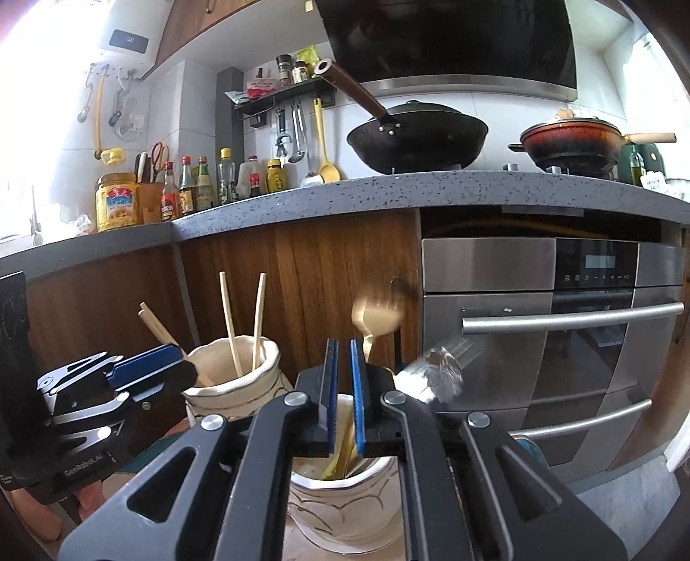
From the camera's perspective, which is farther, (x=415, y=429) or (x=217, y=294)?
(x=217, y=294)

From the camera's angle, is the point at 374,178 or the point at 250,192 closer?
the point at 374,178

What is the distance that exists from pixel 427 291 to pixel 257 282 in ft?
0.895

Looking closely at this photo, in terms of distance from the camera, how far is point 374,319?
0.506ft

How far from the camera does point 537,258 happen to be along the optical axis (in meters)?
0.288

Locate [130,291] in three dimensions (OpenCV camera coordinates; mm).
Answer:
(-387, 14, 375)

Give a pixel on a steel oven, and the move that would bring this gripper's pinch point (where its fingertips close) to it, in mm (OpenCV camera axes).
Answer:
[552, 328], offset (274, 22, 132)

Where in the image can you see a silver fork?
(436, 371)

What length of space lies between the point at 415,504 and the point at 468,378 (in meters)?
0.383

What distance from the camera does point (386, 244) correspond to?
352 millimetres

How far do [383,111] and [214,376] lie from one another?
48.0cm

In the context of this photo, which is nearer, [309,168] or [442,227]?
[442,227]

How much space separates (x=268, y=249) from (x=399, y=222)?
0.208m

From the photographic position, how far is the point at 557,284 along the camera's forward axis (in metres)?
0.284

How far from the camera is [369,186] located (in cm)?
31.2

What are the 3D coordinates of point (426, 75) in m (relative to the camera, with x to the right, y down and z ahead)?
(0.285, -0.699, 0.656)

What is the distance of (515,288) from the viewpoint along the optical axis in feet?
1.009

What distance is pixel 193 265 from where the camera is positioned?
1.571ft

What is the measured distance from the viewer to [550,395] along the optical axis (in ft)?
1.052
